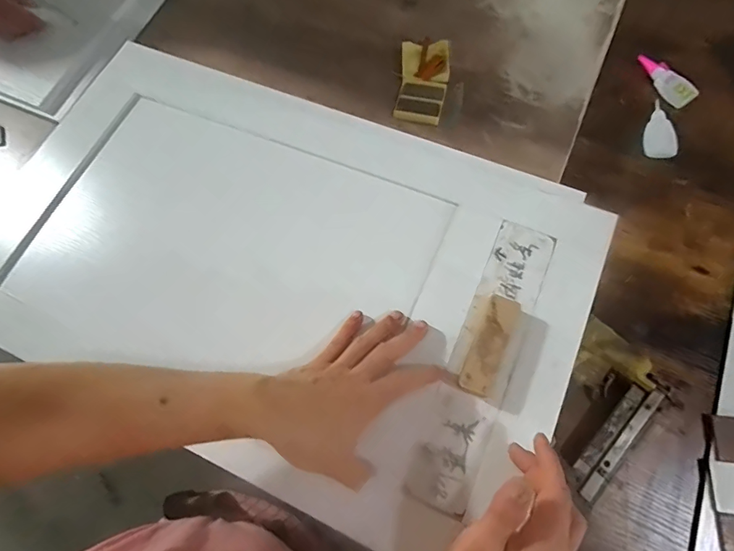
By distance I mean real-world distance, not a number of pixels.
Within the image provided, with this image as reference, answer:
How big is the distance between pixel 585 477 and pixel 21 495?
1412 millimetres

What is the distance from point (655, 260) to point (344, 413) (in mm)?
487

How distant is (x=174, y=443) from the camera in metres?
0.304

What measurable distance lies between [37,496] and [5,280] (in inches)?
40.86

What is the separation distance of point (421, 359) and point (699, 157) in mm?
524

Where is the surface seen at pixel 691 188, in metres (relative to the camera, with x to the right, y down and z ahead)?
(0.453, -0.122, 0.593)

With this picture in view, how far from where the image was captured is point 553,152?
0.629 metres

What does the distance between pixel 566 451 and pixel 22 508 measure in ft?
4.612

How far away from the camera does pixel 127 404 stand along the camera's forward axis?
0.924ft

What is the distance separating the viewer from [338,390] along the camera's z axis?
1.147 ft

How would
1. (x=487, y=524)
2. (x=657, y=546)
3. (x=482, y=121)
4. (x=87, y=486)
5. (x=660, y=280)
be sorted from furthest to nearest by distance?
(x=87, y=486) → (x=482, y=121) → (x=660, y=280) → (x=657, y=546) → (x=487, y=524)

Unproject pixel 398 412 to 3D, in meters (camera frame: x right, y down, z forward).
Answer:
(0.029, 0.128, 0.396)

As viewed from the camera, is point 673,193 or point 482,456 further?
point 673,193

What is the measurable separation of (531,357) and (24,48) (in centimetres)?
101.4

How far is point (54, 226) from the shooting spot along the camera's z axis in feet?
1.676

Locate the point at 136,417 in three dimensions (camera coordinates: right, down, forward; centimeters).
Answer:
(-15.5, 9.5, 28.6)

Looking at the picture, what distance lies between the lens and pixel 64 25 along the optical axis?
2.609 feet

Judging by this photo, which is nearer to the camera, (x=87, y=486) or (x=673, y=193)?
(x=673, y=193)

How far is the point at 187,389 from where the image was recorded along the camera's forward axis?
0.299 meters

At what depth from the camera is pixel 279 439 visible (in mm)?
325

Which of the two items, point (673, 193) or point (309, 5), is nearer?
point (673, 193)

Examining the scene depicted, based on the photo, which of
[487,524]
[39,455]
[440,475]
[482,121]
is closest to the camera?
[39,455]

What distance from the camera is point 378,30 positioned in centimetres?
74.5
